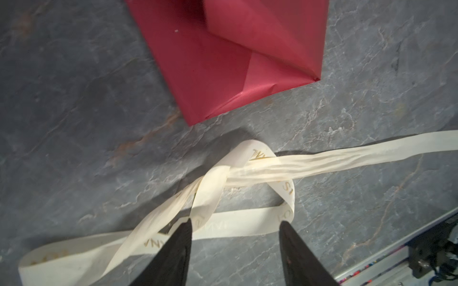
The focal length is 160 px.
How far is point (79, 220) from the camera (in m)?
0.140
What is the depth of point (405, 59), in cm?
18.9
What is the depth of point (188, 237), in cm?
9.1
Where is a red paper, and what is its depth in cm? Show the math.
Location: (218, 75)
Edge pixels: (157, 62), (321, 62)
Apparent size = 321 - 157 = 164 px
Real size ≈ 13.7 cm
Depth = focal length * real size / apparent size = 160 * 13.7 / 164 = 13.4 cm
